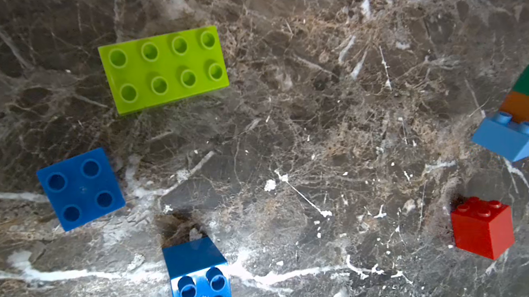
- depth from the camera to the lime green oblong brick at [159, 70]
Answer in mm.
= 144
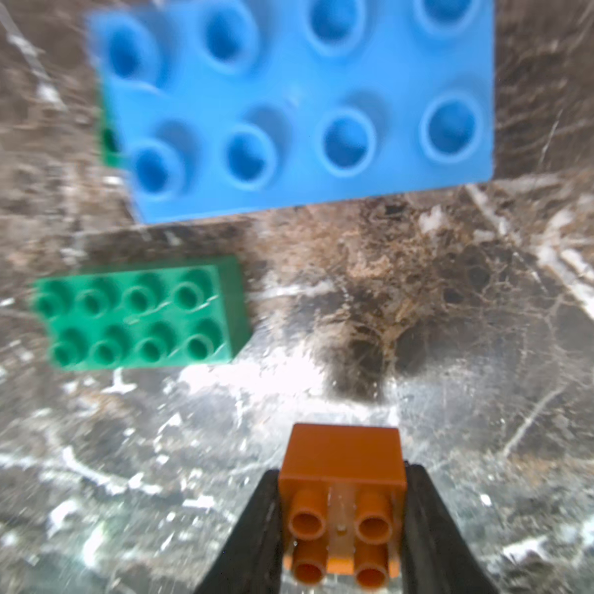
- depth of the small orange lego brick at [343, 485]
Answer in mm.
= 82
